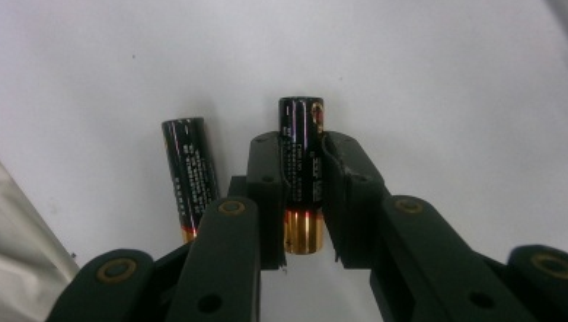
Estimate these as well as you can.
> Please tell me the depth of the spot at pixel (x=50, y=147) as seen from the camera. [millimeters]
About 119 millimeters.
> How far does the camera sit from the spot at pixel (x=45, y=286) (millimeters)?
About 132 millimeters.
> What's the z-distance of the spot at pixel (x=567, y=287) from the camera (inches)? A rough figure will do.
About 2 inches.
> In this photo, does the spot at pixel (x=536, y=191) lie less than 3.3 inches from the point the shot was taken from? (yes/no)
No.
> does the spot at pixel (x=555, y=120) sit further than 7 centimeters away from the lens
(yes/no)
Yes.
